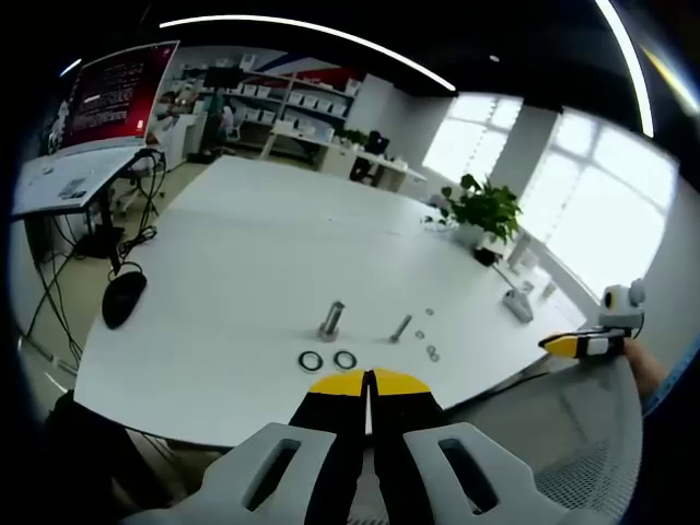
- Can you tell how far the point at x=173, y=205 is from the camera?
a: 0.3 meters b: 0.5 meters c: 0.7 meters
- b
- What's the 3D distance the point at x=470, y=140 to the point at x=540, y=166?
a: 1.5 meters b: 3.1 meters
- a
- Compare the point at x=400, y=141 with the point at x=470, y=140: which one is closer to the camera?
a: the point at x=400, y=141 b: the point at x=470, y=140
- b
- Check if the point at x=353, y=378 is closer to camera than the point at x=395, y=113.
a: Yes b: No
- a
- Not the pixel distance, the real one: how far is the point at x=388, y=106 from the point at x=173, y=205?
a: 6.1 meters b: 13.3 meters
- a
